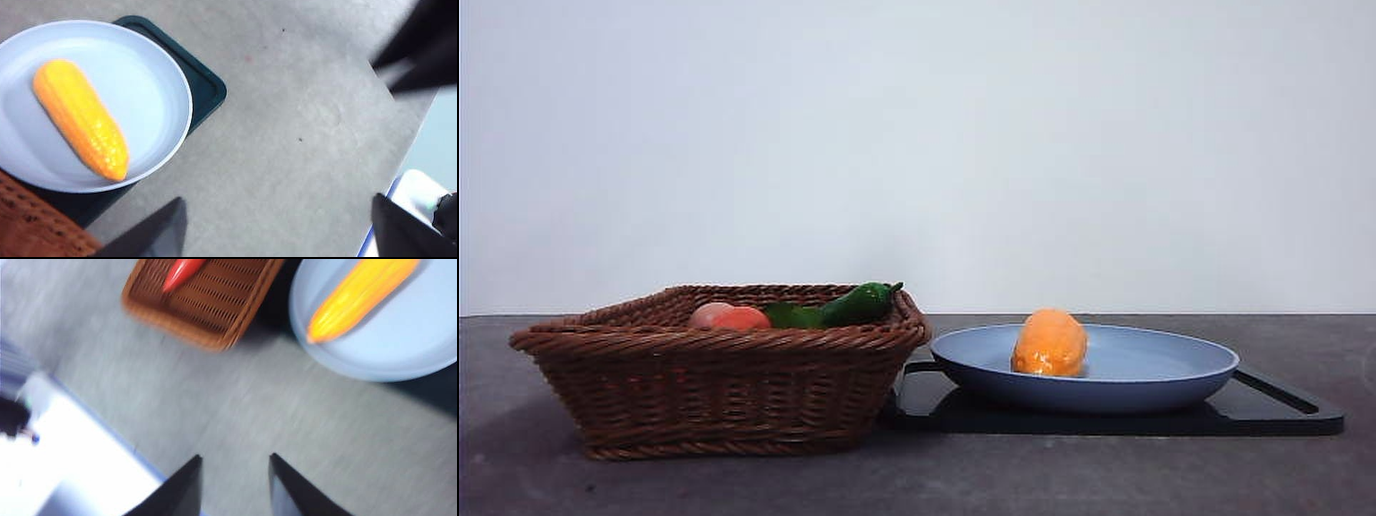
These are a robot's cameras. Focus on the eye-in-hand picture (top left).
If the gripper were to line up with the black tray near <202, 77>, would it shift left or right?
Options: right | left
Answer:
left
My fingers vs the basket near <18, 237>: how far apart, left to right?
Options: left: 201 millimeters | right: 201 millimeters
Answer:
left: 201 millimeters
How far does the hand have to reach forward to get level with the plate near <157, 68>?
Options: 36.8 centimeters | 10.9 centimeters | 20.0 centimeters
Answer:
36.8 centimeters
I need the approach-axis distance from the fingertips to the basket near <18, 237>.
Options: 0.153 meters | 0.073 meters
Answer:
0.153 meters
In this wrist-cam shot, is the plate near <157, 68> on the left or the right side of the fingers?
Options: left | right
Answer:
left
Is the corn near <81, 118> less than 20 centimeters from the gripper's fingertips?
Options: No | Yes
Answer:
No
